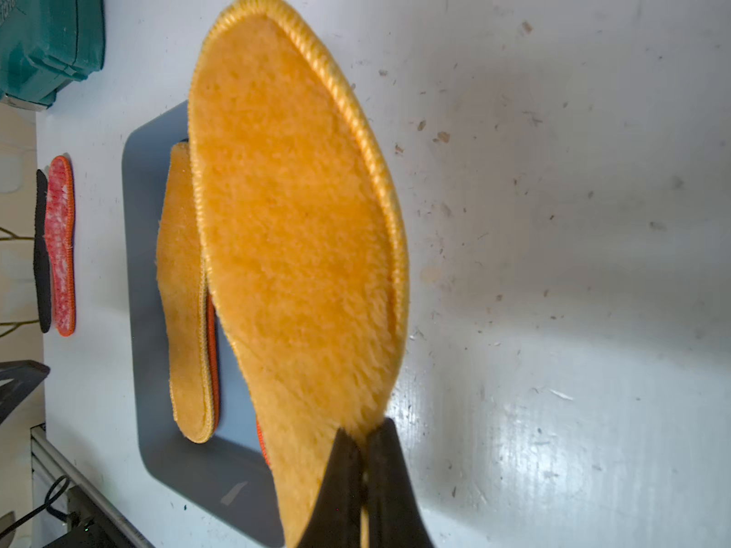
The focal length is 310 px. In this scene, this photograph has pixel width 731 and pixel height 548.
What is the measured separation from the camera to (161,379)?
0.28 metres

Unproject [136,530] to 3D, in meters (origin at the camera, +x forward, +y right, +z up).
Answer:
(0.363, -0.271, -0.283)

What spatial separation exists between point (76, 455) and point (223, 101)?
23.57 inches

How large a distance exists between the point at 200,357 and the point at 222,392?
0.04m

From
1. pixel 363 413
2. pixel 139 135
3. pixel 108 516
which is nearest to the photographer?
pixel 363 413

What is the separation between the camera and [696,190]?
117 millimetres

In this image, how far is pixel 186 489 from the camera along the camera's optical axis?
0.790 ft

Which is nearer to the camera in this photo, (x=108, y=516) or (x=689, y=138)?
(x=689, y=138)

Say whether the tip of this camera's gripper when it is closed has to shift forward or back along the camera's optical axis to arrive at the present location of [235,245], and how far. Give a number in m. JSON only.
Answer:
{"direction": "forward", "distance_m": 0.020}

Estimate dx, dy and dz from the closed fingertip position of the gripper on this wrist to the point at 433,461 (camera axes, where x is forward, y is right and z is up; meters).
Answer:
(0.078, 0.039, -0.049)

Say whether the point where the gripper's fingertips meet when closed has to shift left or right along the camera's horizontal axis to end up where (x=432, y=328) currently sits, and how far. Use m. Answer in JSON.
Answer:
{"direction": "right", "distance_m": 0.038}

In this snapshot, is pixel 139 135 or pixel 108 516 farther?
pixel 108 516

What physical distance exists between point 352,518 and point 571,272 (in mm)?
127

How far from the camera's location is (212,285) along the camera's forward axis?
0.13m

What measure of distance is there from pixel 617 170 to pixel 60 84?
0.58 metres

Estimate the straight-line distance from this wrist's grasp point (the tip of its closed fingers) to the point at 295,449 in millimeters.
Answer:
26

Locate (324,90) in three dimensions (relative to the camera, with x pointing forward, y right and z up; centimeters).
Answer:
(8.3, -1.1, 4.7)

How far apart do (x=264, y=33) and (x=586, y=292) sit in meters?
0.15

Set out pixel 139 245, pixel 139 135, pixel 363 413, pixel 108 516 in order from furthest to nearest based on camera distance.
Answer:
1. pixel 108 516
2. pixel 139 245
3. pixel 139 135
4. pixel 363 413

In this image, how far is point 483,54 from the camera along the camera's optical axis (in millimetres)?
150

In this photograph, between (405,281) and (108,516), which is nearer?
(405,281)

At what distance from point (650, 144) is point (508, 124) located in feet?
0.18

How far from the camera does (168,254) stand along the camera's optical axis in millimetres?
254

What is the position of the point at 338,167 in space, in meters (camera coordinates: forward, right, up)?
(0.088, -0.008, 0.029)

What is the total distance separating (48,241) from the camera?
1.419 ft

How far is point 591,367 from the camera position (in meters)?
0.14

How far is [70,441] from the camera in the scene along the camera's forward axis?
462 millimetres
